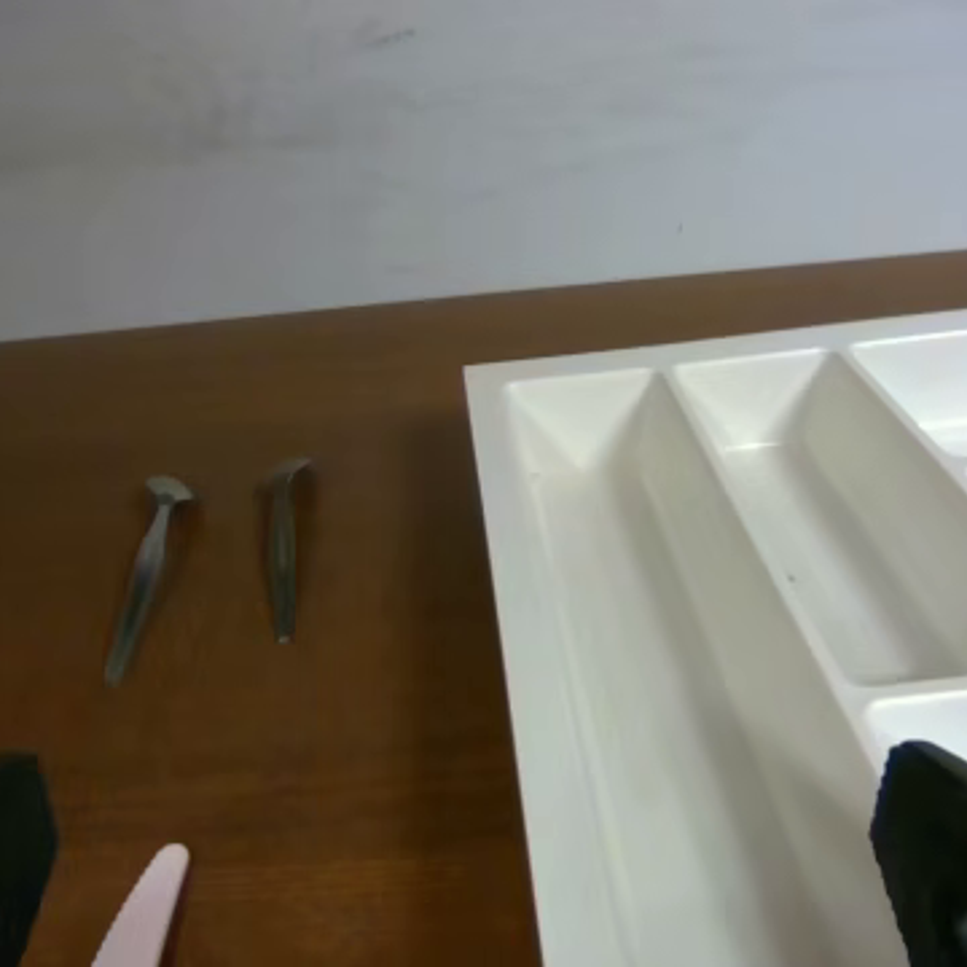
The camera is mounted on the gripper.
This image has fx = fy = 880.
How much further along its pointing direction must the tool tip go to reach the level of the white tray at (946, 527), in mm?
Along the tool axis, the white tray at (946, 527) sits beyond the tool tip by 212 millimetres.
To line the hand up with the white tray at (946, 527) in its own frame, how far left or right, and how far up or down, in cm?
The in-plane displacement from the gripper axis to the white tray at (946, 527) amounts to 17.6 centimetres to the right and 8.4 centimetres down.
